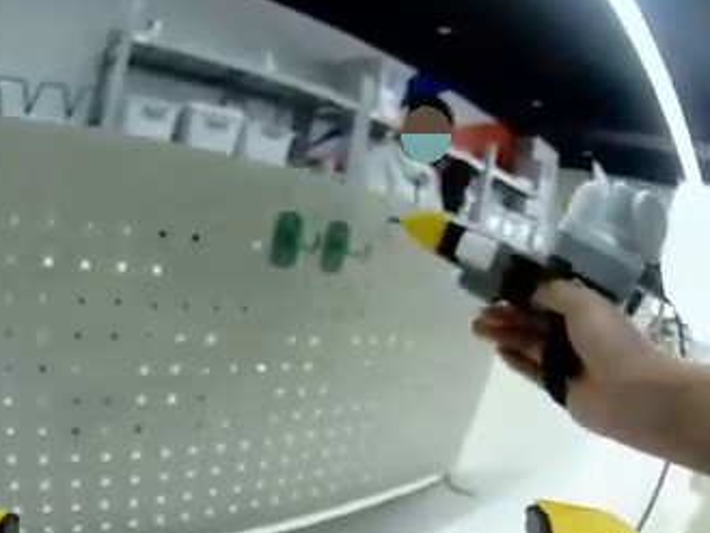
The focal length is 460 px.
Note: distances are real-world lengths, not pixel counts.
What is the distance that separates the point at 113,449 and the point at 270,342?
160 millimetres

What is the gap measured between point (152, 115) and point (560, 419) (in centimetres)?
208.6

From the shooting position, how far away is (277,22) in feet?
9.656

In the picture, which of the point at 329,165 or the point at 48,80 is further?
the point at 329,165

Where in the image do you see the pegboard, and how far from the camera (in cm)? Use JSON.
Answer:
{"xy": [154, 333], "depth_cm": 30.8}

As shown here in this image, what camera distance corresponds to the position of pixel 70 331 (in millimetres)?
265

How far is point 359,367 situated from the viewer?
460 mm

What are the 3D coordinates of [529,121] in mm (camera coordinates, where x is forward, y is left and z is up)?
(4578, -1945, 1563)

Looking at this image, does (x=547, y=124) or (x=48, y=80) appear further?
(x=547, y=124)

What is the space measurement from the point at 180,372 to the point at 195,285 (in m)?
0.070

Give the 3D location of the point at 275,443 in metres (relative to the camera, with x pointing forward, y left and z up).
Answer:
(0.409, 0.073, -0.168)

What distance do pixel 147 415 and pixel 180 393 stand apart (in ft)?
0.104

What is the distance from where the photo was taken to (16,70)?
6.299 feet

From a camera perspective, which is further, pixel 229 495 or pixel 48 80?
pixel 48 80

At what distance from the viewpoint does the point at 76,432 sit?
28.0 cm

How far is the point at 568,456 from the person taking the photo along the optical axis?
81.5 centimetres

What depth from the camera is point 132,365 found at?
30.1 centimetres

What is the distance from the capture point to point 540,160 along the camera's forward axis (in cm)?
488.2
